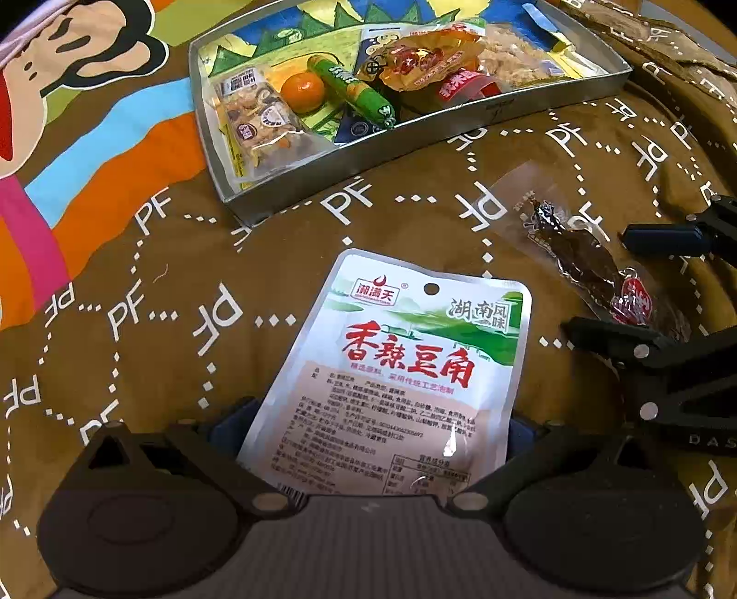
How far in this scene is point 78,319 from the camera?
0.165 metres

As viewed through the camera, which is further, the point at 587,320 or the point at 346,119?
the point at 346,119

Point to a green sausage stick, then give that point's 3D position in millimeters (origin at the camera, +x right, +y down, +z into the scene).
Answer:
(353, 90), at (-12, -144, 180)

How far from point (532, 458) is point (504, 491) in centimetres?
1.7

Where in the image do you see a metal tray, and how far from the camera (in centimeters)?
(323, 173), 18.7 centimeters

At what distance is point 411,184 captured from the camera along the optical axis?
19.0 cm

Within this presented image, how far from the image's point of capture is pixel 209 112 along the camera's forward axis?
21.4 cm

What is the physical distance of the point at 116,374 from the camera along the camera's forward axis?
15.4 cm

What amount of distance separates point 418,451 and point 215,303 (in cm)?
12.2

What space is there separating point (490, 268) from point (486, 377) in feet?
0.178

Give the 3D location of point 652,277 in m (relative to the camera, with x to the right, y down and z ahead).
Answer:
(0.162, -0.025, 0.147)

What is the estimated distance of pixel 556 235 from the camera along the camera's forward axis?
162 millimetres

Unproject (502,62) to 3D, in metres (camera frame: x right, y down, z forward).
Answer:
(0.102, -0.202, 0.197)

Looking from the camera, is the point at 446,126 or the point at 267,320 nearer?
the point at 267,320

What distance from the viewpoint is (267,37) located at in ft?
0.843

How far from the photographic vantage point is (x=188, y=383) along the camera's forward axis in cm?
14.8

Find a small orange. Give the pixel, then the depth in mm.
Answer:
(303, 90), 205 mm

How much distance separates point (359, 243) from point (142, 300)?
134 mm

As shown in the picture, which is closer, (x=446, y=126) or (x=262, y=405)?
(x=262, y=405)

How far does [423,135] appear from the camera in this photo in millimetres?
191
